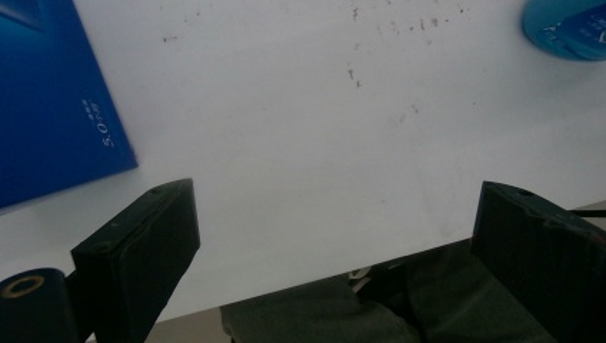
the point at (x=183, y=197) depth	8.8 cm
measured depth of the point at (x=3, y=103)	14.5 cm
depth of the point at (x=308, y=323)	36.5 cm
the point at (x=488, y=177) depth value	26.5 cm
